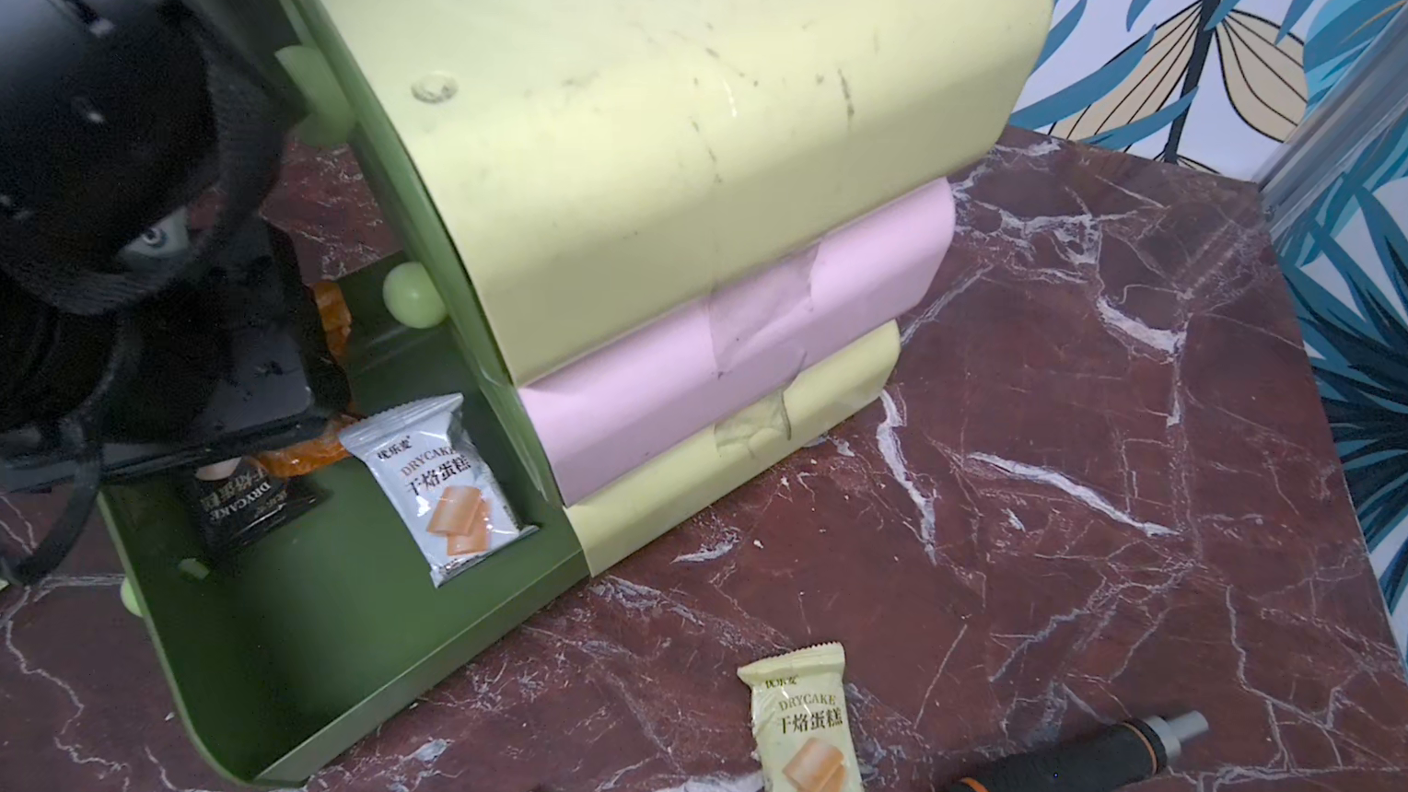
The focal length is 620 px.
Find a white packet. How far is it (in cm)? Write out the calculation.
Position in the image: (412, 445)
Opposite edges: (394, 408), (484, 556)
Apparent size = √((484 - 394)² + (556 - 408)²) = 173 px
Actual size ≈ 7.9 cm
Distance from the camera = focal length · actual size / apparent size = 620 · 7.9 / 173 = 28.3 cm
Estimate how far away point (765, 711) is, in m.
0.291
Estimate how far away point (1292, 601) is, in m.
0.363
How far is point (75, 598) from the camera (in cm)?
29.5
